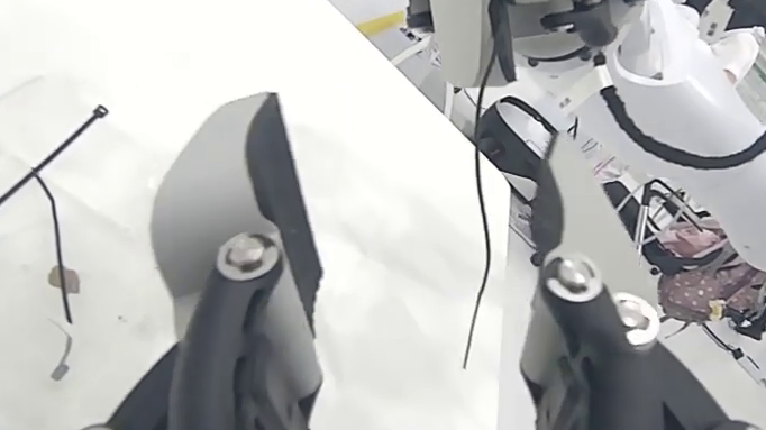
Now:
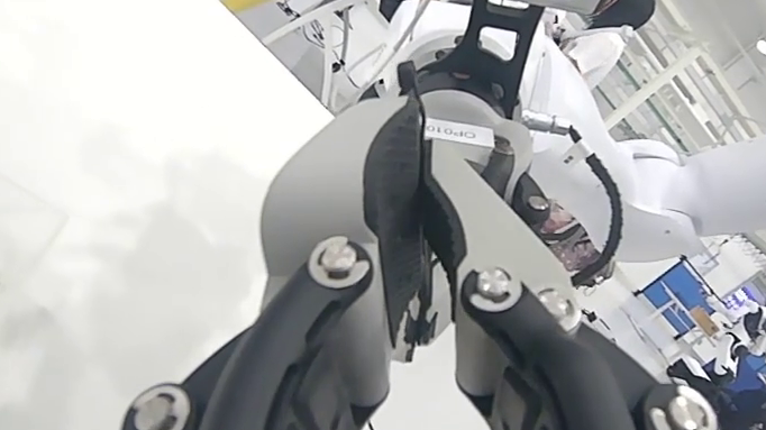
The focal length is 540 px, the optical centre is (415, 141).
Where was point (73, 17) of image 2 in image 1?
[221, 33]
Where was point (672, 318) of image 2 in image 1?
out of view
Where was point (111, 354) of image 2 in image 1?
hidden
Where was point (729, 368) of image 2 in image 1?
out of view
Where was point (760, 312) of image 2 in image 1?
out of view
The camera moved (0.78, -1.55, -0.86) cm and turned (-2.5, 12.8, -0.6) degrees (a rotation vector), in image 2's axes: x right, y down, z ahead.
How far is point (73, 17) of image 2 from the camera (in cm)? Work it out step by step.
Same point in image 1: (221, 33)
Lens distortion: too large to triangulate
Depth by eye ≈ 40.7 cm
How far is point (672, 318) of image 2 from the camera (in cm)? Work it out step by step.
Same point in image 1: out of view, so can't triangulate
Depth by eye ≈ 492.4 cm
